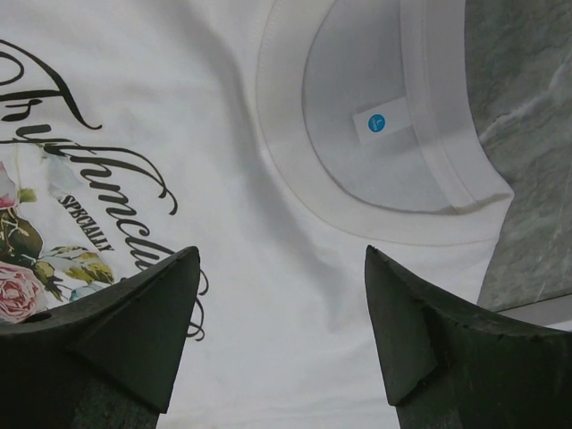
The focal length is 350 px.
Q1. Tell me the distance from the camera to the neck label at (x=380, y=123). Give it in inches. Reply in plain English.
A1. Depth: 7.0 inches.

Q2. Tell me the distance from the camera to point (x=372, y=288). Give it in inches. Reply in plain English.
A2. Depth: 5.3 inches.

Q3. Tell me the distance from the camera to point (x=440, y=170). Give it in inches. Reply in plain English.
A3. Depth: 7.5 inches.

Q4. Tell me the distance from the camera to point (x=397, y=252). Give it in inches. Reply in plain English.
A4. Depth: 8.7 inches.

